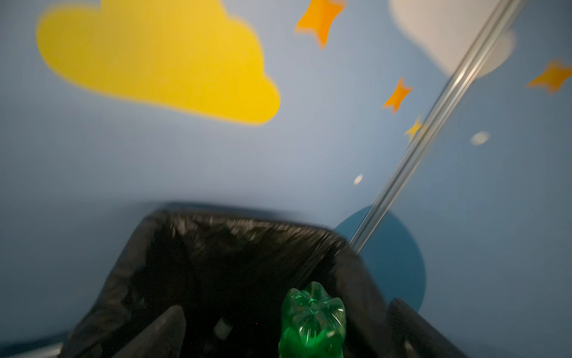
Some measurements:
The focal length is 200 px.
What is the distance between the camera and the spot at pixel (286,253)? 0.325 m.
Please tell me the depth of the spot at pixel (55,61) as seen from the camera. 0.179 m.
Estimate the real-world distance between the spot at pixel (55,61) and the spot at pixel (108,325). 0.217 m.
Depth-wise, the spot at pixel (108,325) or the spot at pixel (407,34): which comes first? The spot at pixel (108,325).
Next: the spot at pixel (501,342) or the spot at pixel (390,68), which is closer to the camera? The spot at pixel (390,68).
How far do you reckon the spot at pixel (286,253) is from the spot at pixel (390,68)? 0.356 m.
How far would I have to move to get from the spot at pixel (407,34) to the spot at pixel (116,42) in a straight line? 0.409 m.
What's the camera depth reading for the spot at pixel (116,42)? 0.189 m.
